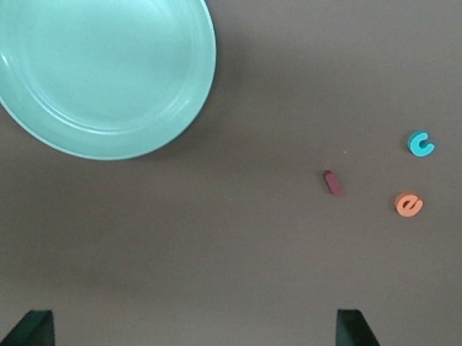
1. Is the green plate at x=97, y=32 on the gripper's right or left side? Tell me briefly.
Going by the photo, left.
2. how far forward along the gripper's axis is the green plate relative to the finger tips
Answer in a sentence.
That'd be 265 mm.
3. Looking at the wrist feed, should the fingers be moved up or down to point at the green plate? Tell me briefly.
Should be up.
